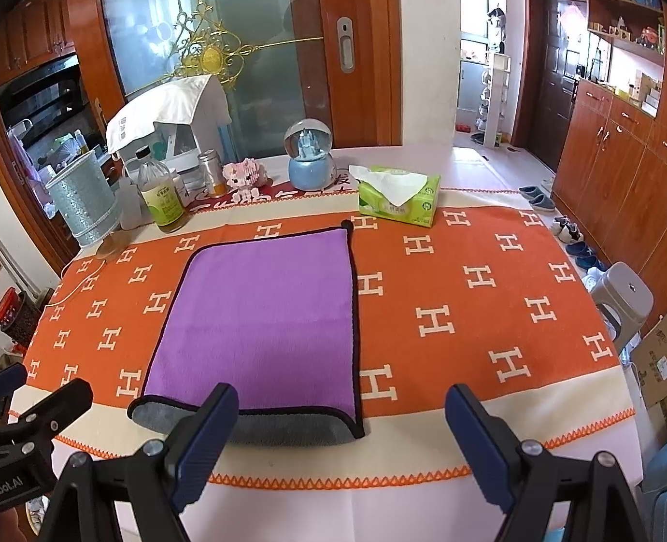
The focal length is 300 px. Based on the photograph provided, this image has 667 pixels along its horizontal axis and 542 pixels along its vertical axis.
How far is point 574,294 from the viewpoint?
0.36m

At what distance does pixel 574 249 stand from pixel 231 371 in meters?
2.00

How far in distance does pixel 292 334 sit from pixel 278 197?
1.165 ft

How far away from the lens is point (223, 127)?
72.9 centimetres

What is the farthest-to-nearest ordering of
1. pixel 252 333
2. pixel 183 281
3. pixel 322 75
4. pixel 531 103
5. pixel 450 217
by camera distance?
pixel 531 103, pixel 322 75, pixel 450 217, pixel 183 281, pixel 252 333

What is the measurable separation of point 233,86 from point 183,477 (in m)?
0.87

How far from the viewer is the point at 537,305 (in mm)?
361

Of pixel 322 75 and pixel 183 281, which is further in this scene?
pixel 322 75

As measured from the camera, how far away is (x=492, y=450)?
6.9 cm

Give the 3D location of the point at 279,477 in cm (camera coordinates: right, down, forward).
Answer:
(-5.8, 21.0, 24.7)

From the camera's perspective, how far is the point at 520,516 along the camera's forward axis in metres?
0.04

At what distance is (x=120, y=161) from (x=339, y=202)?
24.64 inches

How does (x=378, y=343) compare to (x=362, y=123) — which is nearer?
(x=378, y=343)

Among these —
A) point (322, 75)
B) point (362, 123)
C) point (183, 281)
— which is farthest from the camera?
point (362, 123)

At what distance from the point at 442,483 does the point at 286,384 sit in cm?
20.7

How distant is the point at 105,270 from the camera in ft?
1.74

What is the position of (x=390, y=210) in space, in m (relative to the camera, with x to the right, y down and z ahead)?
(0.098, -0.106, 0.497)

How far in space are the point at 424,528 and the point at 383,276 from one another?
0.34m

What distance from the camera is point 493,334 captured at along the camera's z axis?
0.34 m

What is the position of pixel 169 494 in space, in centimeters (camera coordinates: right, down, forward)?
(-4.7, 6.0, 5.5)

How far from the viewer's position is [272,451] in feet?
0.88

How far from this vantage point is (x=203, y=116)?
2.020 feet
